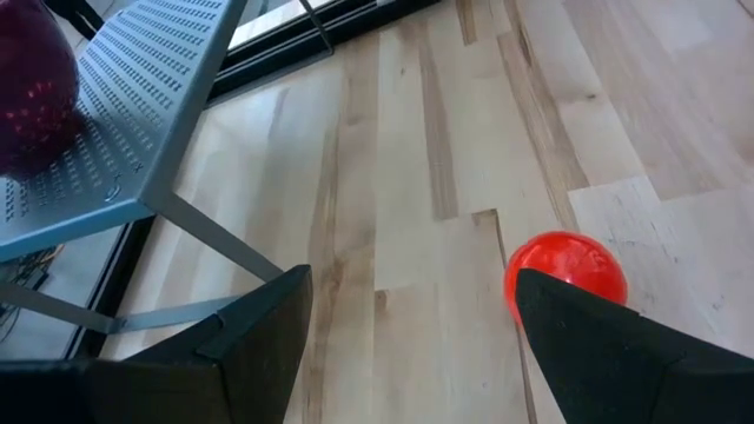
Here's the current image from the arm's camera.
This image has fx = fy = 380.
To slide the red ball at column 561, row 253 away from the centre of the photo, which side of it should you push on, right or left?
left

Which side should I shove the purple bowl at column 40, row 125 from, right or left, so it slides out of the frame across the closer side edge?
right

